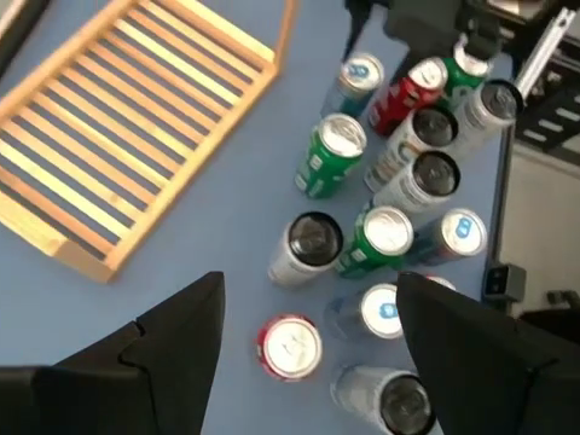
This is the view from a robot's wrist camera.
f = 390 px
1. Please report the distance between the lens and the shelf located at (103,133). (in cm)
About 52.1 cm
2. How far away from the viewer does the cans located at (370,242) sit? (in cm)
About 41.3 cm
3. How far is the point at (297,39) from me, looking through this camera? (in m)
About 0.639 m
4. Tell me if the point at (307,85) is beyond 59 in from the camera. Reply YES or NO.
NO
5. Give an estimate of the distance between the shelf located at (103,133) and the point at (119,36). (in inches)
About 6.4 in
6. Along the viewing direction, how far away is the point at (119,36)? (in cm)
About 57.0 cm
